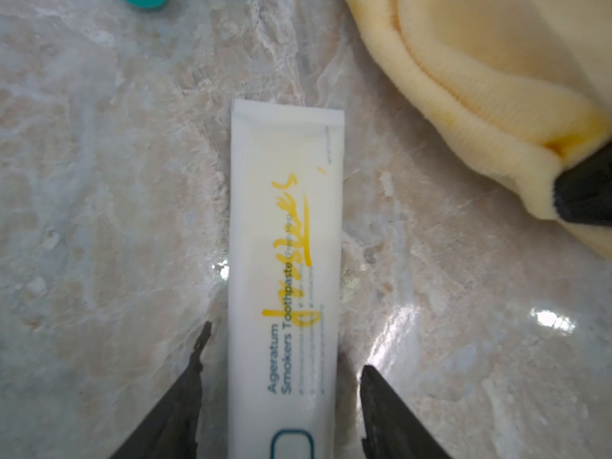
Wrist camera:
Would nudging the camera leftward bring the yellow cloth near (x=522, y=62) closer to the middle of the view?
no
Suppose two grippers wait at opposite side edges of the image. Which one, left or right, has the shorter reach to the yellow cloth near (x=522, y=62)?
right
